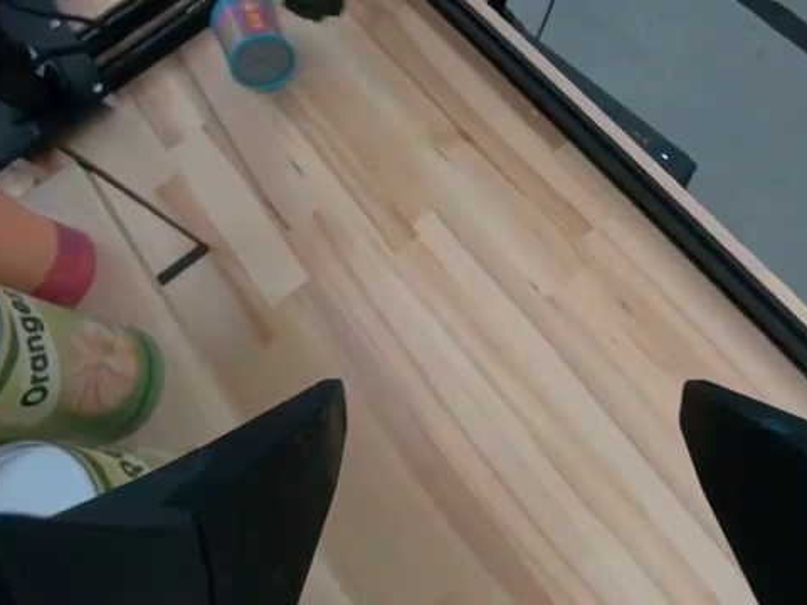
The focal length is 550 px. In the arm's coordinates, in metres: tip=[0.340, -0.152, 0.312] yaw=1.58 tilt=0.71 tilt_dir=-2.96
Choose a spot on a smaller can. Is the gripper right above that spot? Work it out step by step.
Smaller can: pixel (34, 478)
Where the gripper would land: (542, 470)
Gap right in the picture: about -0.179 m
Gap up in the picture: about -0.014 m
Picture right, in the arm's axes = (cos(yaw), sin(yaw)) = (cos(1.58), sin(1.58)) = (-0.009, 1.000)
Picture up, in the arm's axes = (-sin(yaw), cos(yaw)) = (-1.000, -0.009)
Move = gap right * picture right + gap up * picture up = -0.179 * (-0.009, 1.000) + (-0.014) * (-1.000, -0.009) = (0.016, -0.179) m
New position = tip + move = (0.340, -0.152) + (0.016, -0.179) = (0.356, -0.331) m
Distance to move = sqrt(0.016^2 + (-0.179)^2) = 0.180 m
Lined up (within 0.02 m)? 0.180 >= 0.02, so no
